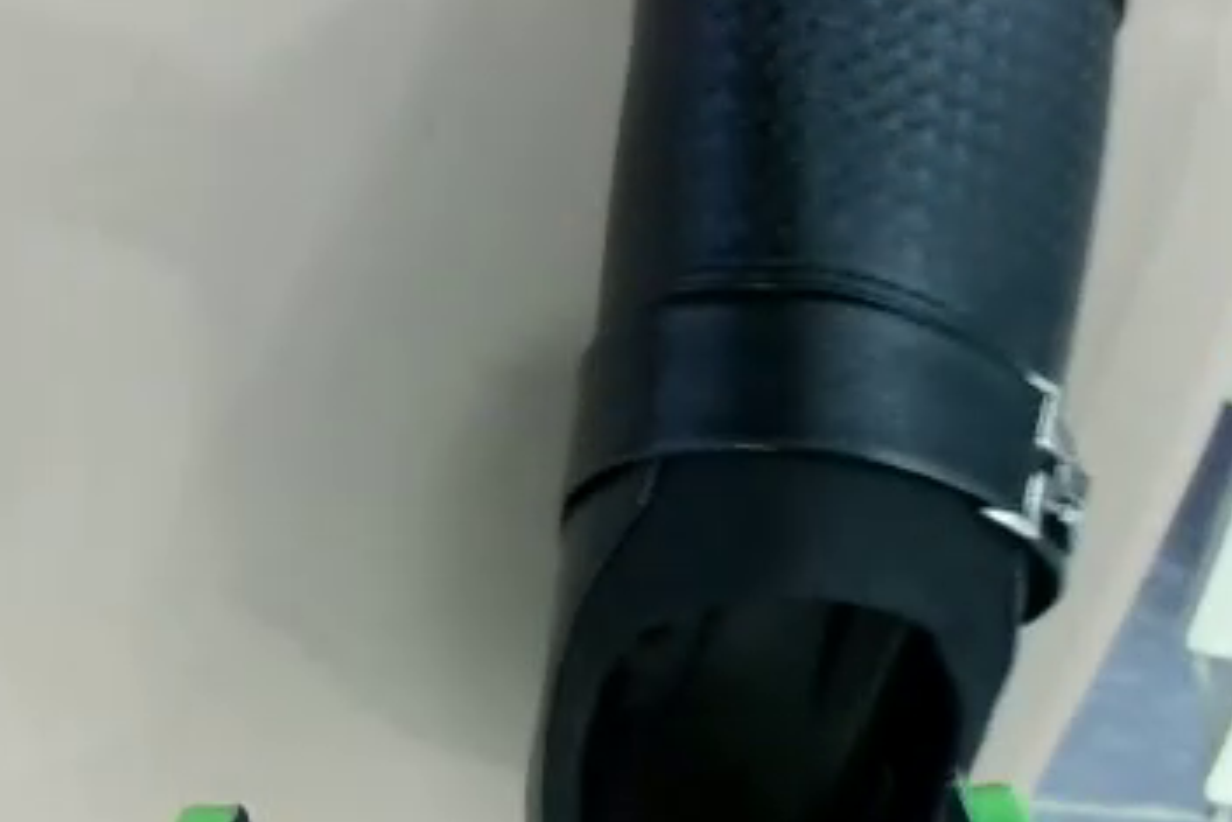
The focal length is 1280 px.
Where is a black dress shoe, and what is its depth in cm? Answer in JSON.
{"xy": [827, 487], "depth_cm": 15.0}
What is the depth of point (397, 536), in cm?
26.5
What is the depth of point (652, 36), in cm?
18.3
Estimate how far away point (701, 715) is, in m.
0.19
